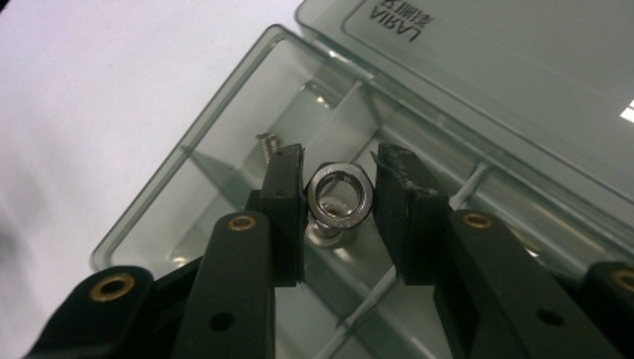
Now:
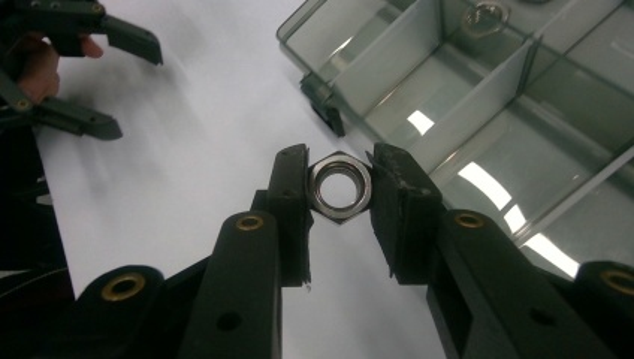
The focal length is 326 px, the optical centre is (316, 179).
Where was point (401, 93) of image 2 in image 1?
hidden
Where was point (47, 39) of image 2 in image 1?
out of view
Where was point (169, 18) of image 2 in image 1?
[18, 158]
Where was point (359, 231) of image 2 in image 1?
out of view
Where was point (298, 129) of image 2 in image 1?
hidden
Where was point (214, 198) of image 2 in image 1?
out of view
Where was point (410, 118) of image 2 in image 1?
hidden
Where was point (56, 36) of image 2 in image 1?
out of view
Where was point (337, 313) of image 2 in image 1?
out of view
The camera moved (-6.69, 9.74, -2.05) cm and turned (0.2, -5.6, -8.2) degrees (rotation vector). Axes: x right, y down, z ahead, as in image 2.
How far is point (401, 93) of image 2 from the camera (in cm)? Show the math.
Match in image 1: hidden, so can't triangulate
Depth ≈ 17.6 cm
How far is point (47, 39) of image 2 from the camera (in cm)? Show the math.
Match in image 1: out of view, so can't triangulate
Depth ≈ 24.0 cm
